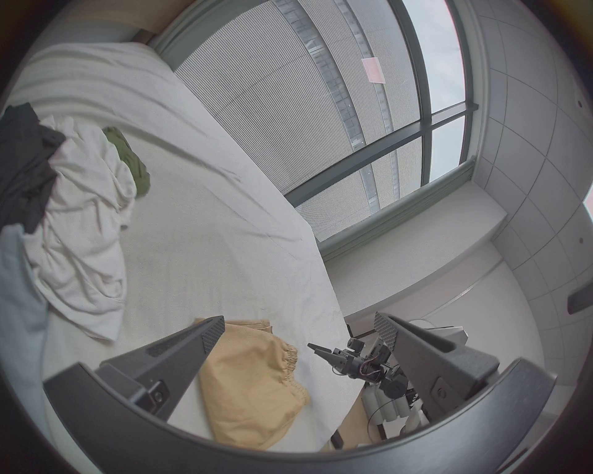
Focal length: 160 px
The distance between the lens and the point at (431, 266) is 1.51 m.
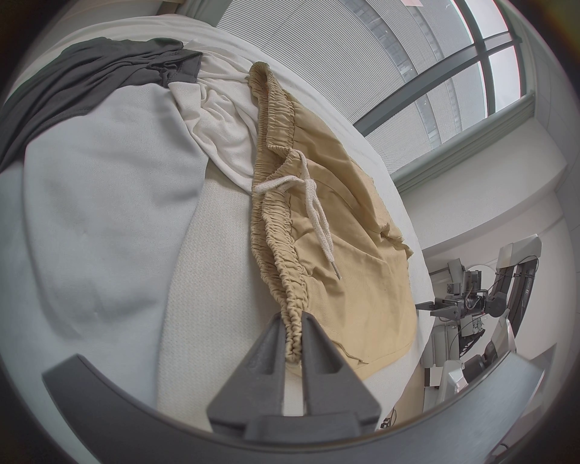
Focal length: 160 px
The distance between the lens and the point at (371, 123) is 1.06 m.
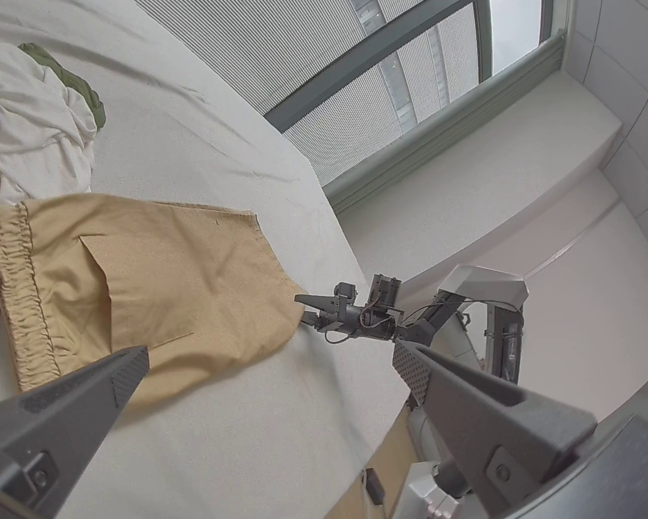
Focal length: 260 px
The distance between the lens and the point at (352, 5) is 0.95 m.
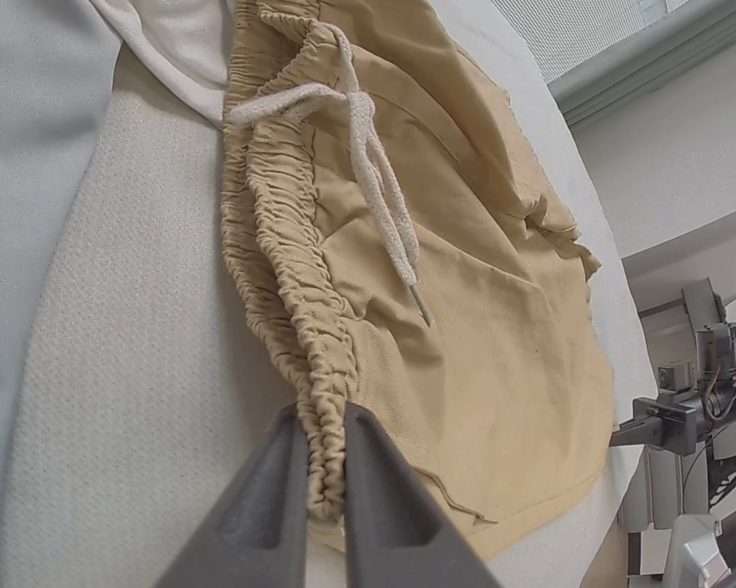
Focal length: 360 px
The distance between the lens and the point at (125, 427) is 0.08 m.
